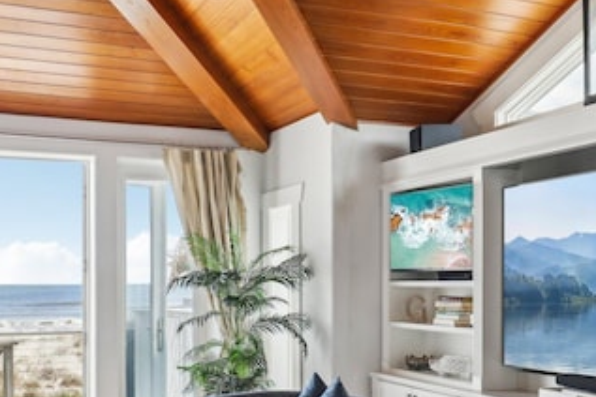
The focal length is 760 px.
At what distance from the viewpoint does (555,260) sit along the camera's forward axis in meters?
4.11

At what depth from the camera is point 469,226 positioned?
4623 mm

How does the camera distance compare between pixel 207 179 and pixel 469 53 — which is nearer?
pixel 469 53

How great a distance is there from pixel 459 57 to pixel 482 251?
1.24m

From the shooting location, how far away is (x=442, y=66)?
4.95 metres

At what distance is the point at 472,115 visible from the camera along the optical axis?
17.7ft

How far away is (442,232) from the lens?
4.79 m

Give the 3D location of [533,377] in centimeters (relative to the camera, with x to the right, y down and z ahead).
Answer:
(134, 103, 440)

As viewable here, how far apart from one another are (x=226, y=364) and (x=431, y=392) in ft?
4.84

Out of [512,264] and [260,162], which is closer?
[512,264]

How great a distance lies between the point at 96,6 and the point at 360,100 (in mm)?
1757

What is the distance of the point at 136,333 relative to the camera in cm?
591

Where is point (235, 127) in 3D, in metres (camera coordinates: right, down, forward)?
(-0.48, -0.54, 5.85)

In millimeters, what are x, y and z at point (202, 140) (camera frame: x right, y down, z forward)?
(-762, -454, 6027)

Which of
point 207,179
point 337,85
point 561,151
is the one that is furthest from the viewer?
point 207,179

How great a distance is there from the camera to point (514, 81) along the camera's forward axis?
16.5ft

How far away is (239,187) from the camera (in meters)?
6.02

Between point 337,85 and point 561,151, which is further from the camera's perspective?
point 337,85

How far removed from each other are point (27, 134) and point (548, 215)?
3.56m

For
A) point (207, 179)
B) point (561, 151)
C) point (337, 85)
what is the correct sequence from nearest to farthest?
point (561, 151) < point (337, 85) < point (207, 179)

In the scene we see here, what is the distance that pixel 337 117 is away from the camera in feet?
16.7

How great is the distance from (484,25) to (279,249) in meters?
1.96

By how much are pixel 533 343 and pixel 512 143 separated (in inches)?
42.7
